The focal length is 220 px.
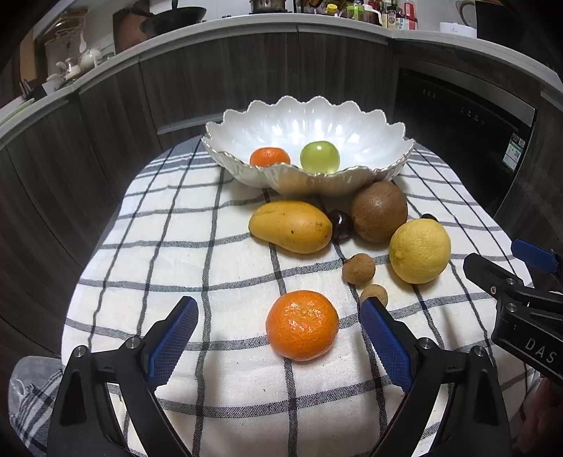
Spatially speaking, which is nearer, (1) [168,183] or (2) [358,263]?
(2) [358,263]

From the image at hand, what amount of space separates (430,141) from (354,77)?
373 mm

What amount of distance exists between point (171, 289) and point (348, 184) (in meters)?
0.181

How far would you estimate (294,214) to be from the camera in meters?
0.179

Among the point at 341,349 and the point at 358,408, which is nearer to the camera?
the point at 358,408

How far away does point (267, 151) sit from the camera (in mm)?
232

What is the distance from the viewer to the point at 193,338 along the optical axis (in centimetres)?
13.9

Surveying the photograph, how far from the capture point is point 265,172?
0.184 metres

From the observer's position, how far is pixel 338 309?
0.153 metres

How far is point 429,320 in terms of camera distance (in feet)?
0.447

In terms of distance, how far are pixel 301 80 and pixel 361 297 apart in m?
0.788

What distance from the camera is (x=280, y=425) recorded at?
0.317 ft

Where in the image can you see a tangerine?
(302, 325)

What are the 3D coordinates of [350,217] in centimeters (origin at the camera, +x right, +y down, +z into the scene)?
(6.6, -2.0, 19.2)

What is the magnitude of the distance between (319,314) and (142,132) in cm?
95.4

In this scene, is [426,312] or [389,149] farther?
[389,149]

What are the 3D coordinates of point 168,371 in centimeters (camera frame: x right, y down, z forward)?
(-4.6, 5.5, 6.9)

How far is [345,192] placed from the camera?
196 millimetres
